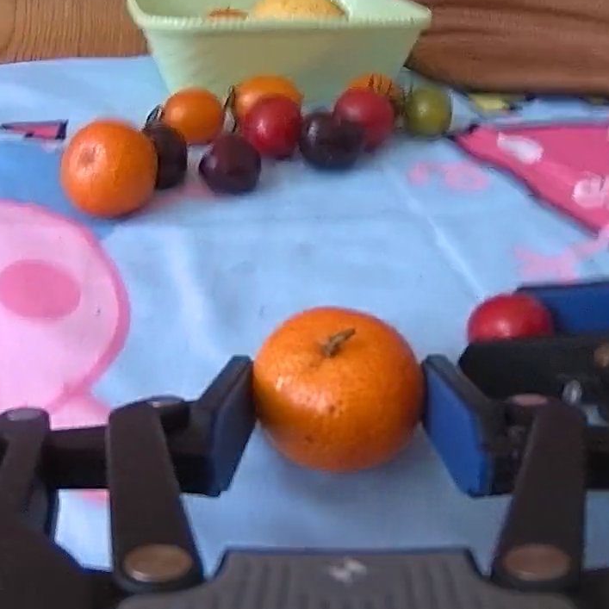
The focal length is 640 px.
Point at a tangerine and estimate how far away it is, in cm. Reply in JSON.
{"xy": [338, 388], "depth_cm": 13.1}
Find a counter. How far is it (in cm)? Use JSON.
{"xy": [245, 251], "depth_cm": 23.1}
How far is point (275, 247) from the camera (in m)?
0.235
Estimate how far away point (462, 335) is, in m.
0.203
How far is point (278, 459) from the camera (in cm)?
15.6
